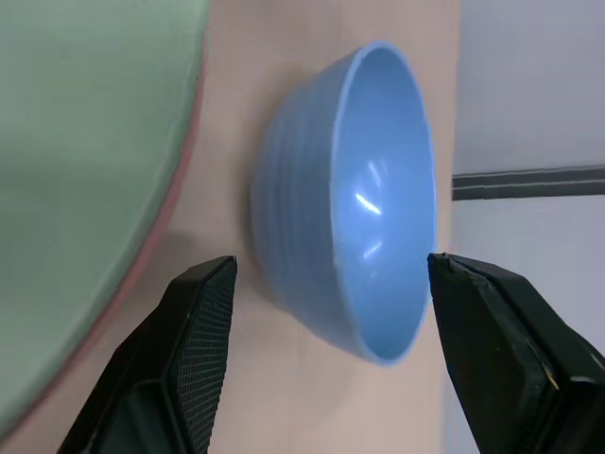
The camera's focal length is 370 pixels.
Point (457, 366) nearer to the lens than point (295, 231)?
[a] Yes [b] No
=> [a] Yes
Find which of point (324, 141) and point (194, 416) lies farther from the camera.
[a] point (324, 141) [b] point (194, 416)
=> [a] point (324, 141)
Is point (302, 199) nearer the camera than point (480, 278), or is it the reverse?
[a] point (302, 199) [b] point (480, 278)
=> [b] point (480, 278)
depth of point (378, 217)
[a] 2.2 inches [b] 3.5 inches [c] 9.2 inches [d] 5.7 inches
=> [c] 9.2 inches
